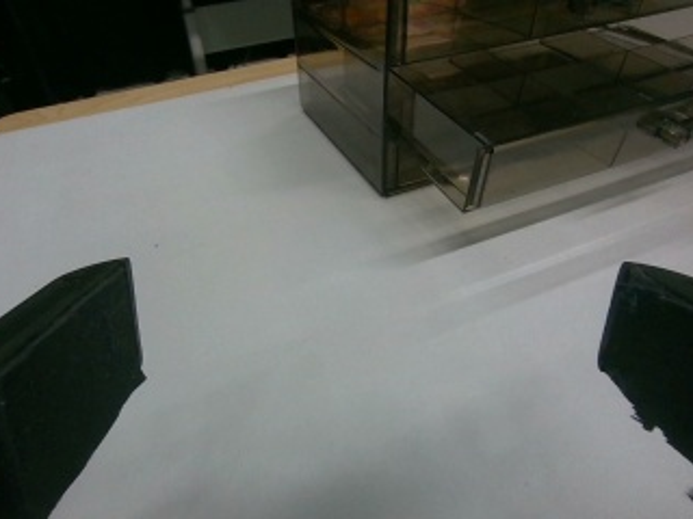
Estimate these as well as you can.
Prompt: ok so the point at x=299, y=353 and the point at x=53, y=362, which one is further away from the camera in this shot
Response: point at x=299, y=353

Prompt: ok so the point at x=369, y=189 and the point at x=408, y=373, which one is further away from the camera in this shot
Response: point at x=369, y=189

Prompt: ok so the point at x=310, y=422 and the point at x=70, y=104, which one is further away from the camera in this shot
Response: point at x=70, y=104

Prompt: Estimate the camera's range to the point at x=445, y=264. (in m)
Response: 0.221

